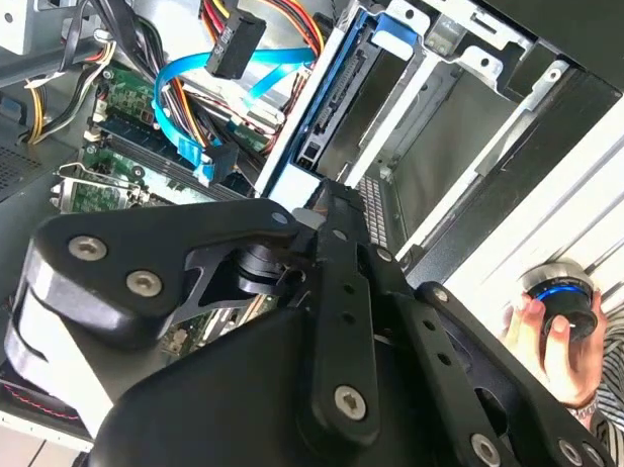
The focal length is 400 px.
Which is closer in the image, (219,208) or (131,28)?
(219,208)

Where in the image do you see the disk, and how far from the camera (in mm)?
(315, 146), 189 mm

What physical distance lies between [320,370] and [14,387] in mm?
352

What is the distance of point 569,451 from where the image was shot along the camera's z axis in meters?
0.080

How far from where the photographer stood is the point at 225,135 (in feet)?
0.912

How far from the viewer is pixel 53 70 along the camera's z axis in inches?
9.60

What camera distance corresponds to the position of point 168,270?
0.077m

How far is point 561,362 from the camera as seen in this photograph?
0.373 meters

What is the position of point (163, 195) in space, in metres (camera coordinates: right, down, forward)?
(-0.137, -0.035, 0.369)

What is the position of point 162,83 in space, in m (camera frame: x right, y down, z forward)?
(-0.071, -0.071, 0.188)

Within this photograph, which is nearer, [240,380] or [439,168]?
[240,380]

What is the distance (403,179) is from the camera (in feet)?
1.039

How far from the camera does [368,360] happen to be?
7.5 centimetres

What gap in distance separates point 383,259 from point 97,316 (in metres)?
0.083

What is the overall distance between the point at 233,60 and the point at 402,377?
12.1 centimetres

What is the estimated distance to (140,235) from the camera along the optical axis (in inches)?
3.18

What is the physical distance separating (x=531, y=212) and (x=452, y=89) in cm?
14.9

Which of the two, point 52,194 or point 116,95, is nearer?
point 116,95
